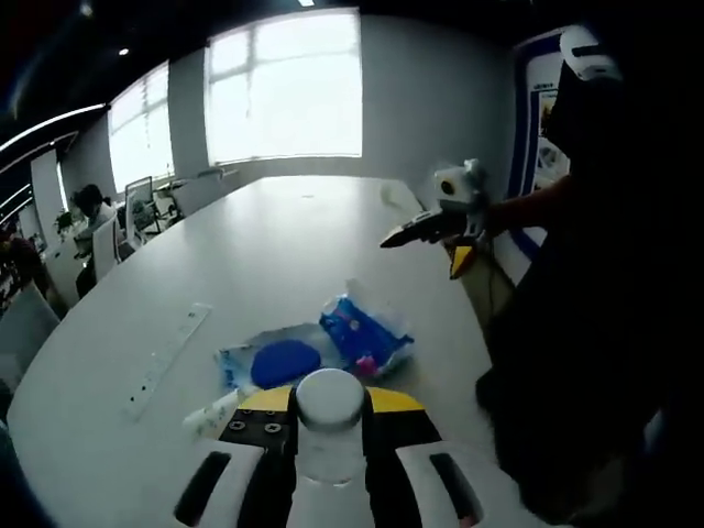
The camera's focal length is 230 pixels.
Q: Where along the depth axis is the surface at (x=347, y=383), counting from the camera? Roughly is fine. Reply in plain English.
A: The depth is 0.10 metres.
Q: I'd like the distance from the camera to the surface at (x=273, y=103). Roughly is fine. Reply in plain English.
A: The depth is 1.75 metres.
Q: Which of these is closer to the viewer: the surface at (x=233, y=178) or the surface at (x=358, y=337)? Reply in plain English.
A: The nearer one is the surface at (x=358, y=337).
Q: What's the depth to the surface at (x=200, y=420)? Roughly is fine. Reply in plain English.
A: Roughly 0.21 metres.
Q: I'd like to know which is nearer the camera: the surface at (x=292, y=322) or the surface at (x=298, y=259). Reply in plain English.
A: That would be the surface at (x=292, y=322).
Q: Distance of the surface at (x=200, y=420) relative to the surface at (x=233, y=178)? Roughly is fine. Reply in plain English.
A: About 2.61 metres, straight-line.
